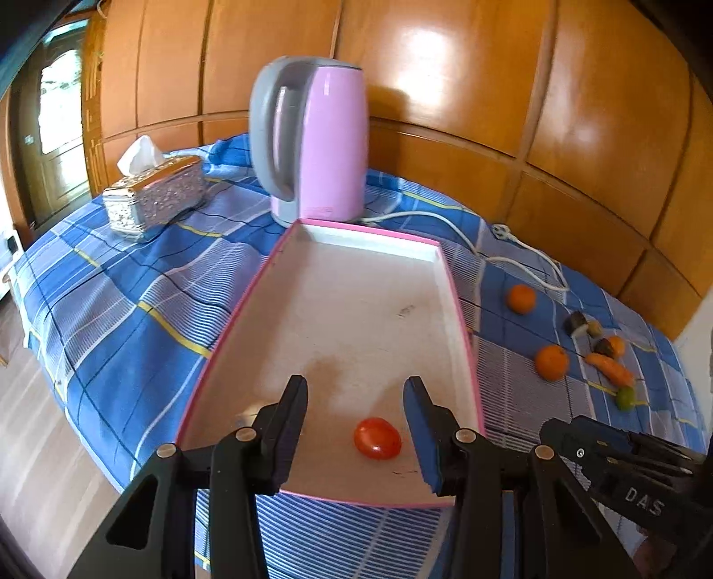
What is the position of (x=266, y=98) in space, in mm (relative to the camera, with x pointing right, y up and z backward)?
(-87, 211, -203)

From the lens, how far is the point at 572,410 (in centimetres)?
20.3

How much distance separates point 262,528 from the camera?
0.118m

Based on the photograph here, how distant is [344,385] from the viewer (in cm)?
19.9

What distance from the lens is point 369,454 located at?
0.486 ft

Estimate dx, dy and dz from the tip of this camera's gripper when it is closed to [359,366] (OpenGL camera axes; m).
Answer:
(0.005, -0.010, -0.083)

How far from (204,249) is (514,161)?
535mm

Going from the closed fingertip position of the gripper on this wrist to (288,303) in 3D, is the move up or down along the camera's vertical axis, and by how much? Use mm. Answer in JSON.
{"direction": "up", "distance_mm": 41}

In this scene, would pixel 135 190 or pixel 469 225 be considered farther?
pixel 469 225

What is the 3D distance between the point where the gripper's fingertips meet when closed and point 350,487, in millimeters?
75

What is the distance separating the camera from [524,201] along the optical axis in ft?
1.386

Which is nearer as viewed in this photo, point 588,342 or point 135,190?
point 135,190

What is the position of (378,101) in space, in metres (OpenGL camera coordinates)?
(0.045, 0.387, -0.401)

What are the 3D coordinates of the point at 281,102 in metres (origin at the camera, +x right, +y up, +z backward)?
(-0.086, 0.245, -0.247)

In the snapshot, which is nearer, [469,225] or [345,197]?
[345,197]

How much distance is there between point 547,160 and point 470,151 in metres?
0.152

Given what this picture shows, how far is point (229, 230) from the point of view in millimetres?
349

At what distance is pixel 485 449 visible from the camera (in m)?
0.067

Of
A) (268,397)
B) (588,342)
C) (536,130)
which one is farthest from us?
(536,130)

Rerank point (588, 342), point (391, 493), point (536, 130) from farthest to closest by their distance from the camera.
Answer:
point (536, 130) > point (588, 342) > point (391, 493)

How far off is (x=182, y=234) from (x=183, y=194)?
0.086 meters

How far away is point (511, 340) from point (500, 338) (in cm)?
1.7

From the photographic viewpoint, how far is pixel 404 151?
17.68 inches

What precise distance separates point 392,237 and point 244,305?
0.197 m

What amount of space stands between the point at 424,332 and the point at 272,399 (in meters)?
0.147

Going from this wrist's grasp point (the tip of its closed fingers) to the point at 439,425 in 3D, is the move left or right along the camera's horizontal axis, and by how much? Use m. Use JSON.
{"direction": "right", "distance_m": 0.028}

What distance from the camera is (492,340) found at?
0.260 m
